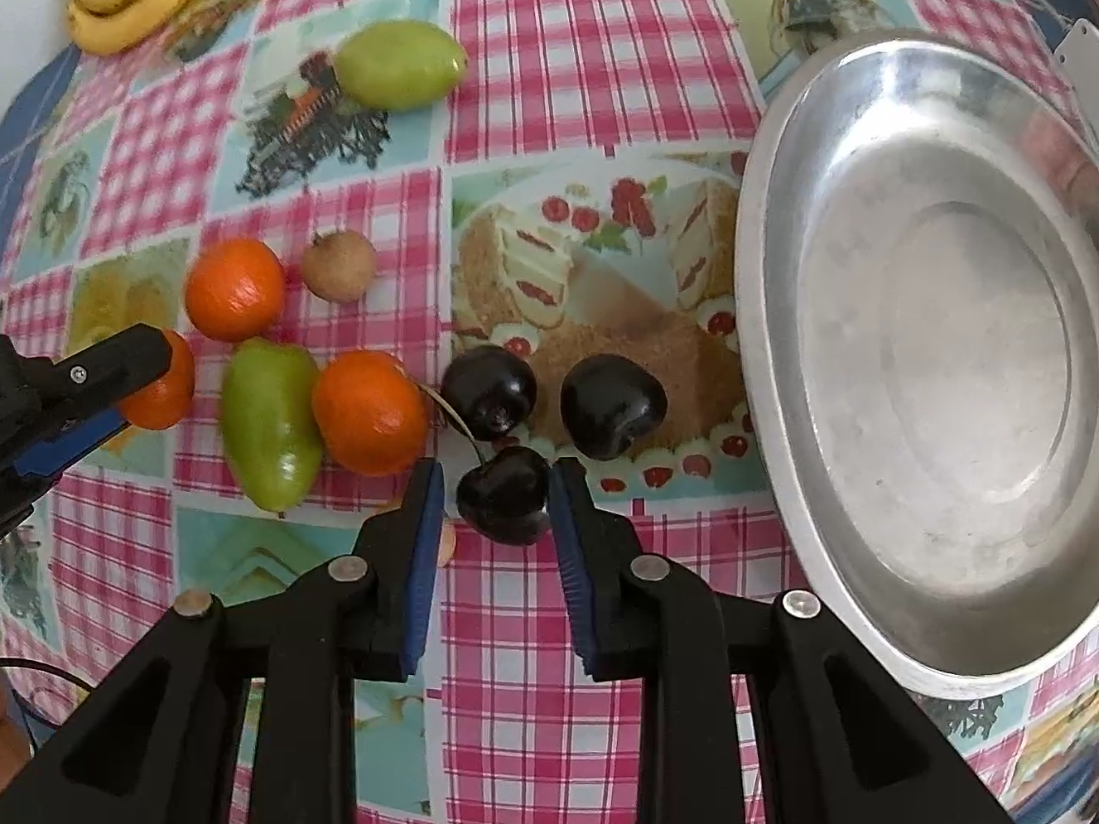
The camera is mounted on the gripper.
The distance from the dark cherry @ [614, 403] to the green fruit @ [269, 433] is ten centimetres.
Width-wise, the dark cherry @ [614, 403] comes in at three centimetres.
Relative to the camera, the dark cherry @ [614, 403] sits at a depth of thirteen centimetres.
